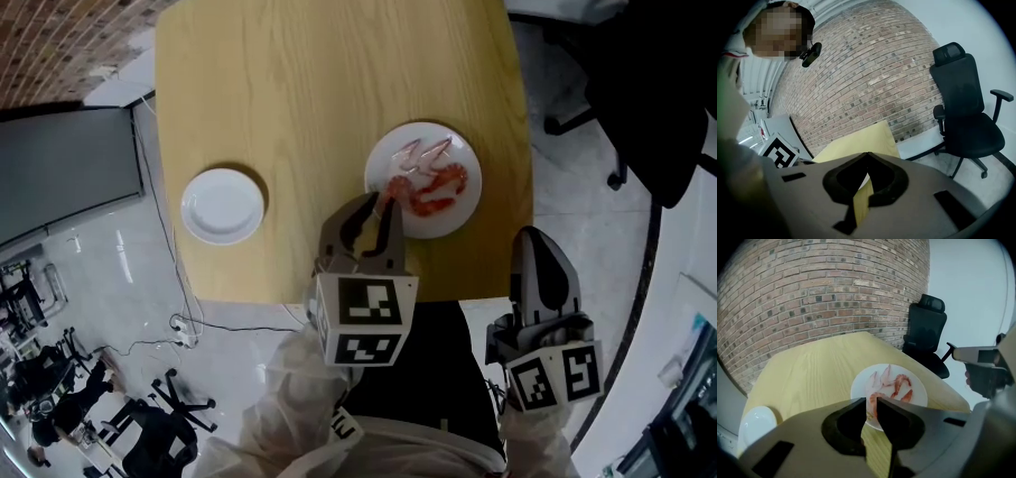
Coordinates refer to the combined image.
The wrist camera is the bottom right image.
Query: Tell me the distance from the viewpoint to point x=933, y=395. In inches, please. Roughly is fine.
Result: 5 inches.
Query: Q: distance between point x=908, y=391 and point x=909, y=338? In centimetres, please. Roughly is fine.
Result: 66 centimetres.
